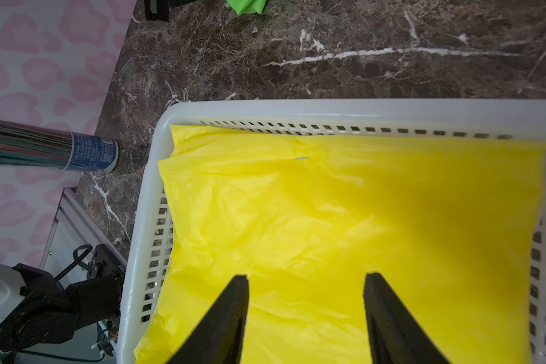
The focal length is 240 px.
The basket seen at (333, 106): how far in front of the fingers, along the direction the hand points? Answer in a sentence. To be level with the basket seen at (333, 106), the gripper must still advance 9.5cm.
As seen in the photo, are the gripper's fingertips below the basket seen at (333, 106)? Yes.
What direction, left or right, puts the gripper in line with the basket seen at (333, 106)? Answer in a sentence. Compared with the jaws, the basket seen at (333, 106) is off to the right.
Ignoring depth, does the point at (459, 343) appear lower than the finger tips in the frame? Yes.
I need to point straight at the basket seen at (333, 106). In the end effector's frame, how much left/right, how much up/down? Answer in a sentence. To center the basket seen at (333, 106) on the tool axis, the gripper moves 2.0cm to the right and 4.3cm up.
